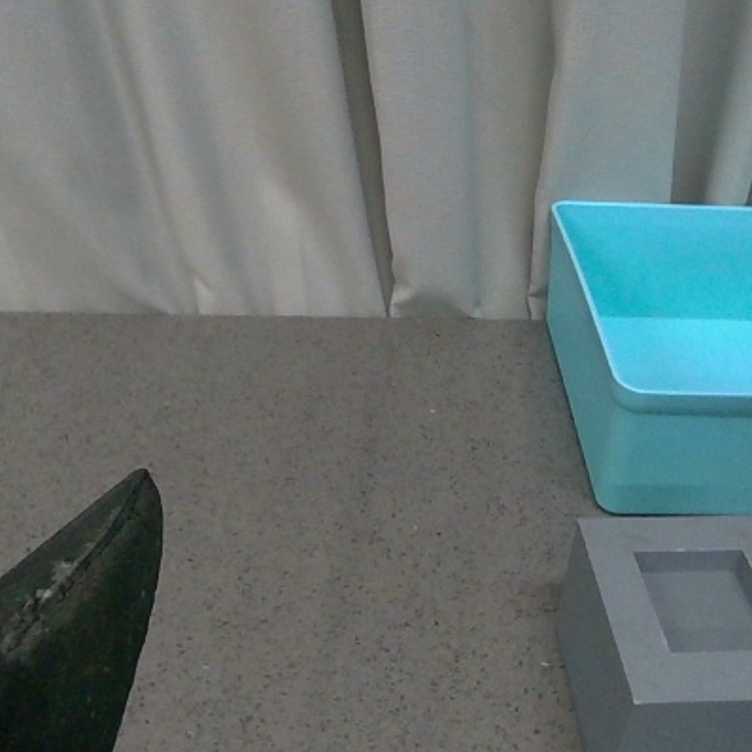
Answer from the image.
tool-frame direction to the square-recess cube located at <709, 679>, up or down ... Down.
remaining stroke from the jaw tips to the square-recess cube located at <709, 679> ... 10.1 cm.
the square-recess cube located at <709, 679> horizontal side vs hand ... Right.
